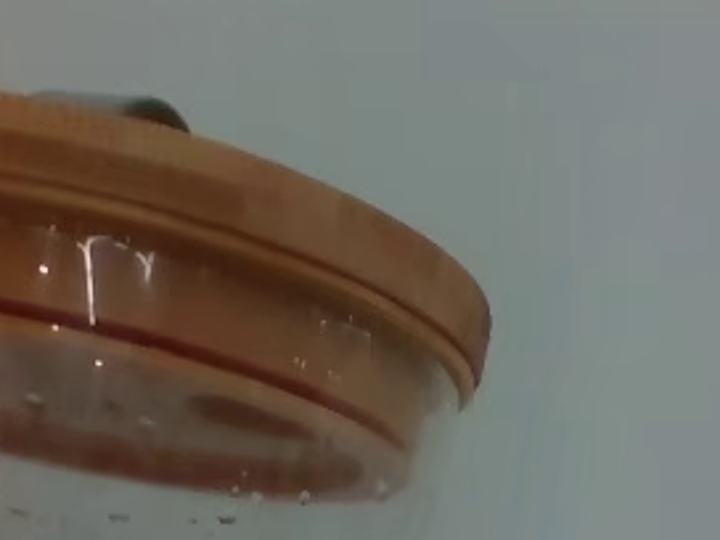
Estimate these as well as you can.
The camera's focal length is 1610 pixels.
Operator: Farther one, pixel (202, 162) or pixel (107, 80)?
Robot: pixel (107, 80)
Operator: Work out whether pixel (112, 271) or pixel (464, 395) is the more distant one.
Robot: pixel (464, 395)
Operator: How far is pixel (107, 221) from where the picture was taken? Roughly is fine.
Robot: about 0.24 m
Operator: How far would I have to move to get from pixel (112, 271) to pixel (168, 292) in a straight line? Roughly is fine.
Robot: about 0.01 m
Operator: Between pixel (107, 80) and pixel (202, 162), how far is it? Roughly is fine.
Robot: about 0.17 m
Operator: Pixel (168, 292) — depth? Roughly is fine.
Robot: about 0.24 m
